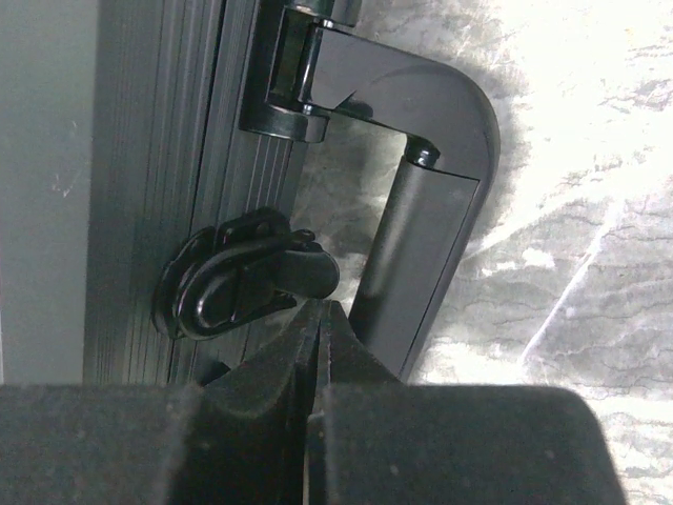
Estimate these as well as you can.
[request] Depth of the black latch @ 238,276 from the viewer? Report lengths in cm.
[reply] Roughly 12.1 cm from the viewpoint.
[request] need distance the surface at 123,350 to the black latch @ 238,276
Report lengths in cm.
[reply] I'd say 3.3 cm.
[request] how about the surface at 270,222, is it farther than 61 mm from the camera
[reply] yes
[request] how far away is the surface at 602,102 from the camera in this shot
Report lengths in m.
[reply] Approximately 0.119 m.
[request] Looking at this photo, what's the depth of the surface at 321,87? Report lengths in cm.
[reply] It's about 10.4 cm away.
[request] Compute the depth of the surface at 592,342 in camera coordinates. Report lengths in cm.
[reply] It's about 13.6 cm away.
